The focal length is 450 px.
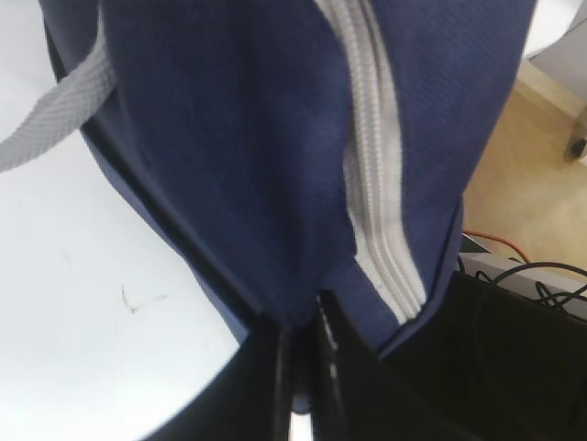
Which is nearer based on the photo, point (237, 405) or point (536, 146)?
point (237, 405)

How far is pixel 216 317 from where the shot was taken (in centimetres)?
30.7

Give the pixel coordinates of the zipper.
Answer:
[371,184]

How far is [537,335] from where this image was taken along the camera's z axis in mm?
629

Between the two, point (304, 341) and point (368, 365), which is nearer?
point (368, 365)

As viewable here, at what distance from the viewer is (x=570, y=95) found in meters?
1.255

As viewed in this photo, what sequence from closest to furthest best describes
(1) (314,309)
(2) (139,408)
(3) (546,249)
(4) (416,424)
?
(4) (416,424) → (1) (314,309) → (2) (139,408) → (3) (546,249)

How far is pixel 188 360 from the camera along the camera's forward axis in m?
0.300

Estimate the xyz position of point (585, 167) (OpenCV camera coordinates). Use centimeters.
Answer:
(81.4, -10.5, 127.0)

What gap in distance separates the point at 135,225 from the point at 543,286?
2.127ft

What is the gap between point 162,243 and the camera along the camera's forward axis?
0.309m

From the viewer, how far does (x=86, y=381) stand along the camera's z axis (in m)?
0.288

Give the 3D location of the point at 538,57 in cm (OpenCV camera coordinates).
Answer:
(63.4, -38.2, 117.7)

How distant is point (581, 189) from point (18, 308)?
137.5 centimetres

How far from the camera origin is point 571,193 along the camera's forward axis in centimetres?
125.2

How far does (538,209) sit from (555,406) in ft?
2.614

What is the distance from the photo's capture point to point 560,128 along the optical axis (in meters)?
1.279

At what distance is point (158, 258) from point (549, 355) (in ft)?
1.784
